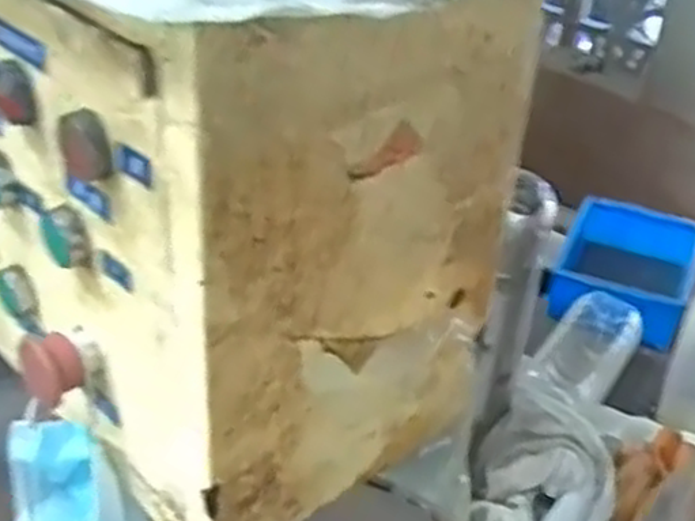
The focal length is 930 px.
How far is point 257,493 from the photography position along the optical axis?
0.453m

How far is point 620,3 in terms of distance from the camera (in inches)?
108.07

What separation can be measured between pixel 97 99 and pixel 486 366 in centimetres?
36.8

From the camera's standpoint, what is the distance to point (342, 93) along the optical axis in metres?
0.367

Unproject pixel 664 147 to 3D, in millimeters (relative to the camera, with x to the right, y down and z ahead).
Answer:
(921, -329, 2707)

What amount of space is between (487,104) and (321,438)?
18.6 centimetres

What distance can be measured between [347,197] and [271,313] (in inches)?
2.35

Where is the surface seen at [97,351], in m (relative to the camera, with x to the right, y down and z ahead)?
(-0.128, 0.046, 0.476)

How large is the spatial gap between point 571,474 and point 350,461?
7.42 inches

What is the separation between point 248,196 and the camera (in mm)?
363

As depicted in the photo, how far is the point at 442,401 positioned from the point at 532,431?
0.492ft

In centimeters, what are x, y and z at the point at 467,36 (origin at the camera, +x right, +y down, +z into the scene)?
(5.2, -9.8, 40.6)

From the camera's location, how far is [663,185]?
2.730 meters

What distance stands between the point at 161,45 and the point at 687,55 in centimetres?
251.1

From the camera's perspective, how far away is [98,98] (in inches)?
14.77

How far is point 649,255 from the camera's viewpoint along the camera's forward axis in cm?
101.7

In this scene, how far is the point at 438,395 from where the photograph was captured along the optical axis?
54.0 centimetres

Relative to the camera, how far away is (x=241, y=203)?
14.21 inches
